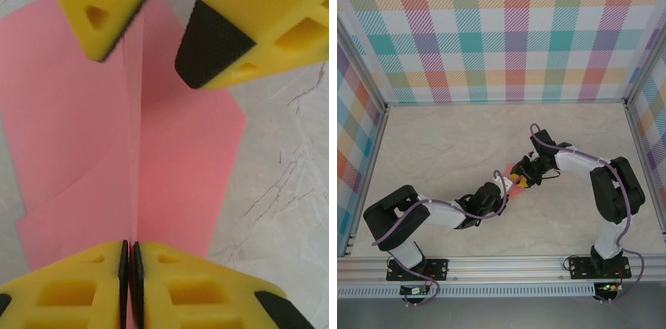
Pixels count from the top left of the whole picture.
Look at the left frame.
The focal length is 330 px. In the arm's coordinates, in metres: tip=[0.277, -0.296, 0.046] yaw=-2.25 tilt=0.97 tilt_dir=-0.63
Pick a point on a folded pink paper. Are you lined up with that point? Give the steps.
Folded pink paper: pixel (74, 149)
Spot straight below the gripper: (136, 272)
Error right in the picture ≈ -0.025 m
Error up in the picture ≈ 0.049 m
Picture right, in the arm's axes = (cos(yaw), sin(yaw)) = (cos(-2.25), sin(-2.25)) = (-0.628, -0.778)
Picture up, in the arm's axes = (-sin(yaw), cos(yaw)) = (0.778, -0.628)
Move = error right × picture right + error up × picture up = -0.025 × (-0.628, -0.778) + 0.049 × (0.778, -0.628) = (0.054, -0.011) m
Goal = tip + move = (0.277, -0.296) + (0.054, -0.011) = (0.331, -0.307) m
Distance to move = √(0.054² + (-0.011)²) = 0.055 m
Lined up (within 0.02 m)? 0.055 ≥ 0.02, so no
